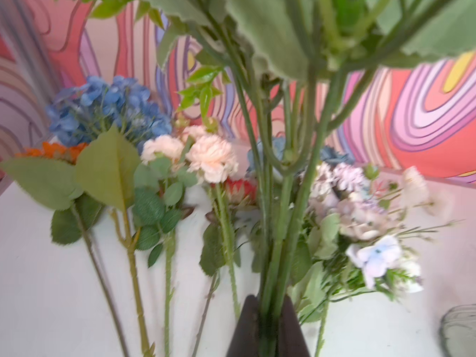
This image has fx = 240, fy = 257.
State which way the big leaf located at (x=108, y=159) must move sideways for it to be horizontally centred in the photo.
right

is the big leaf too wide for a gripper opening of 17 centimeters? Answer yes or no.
No.

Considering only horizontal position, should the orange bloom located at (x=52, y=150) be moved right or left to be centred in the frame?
right

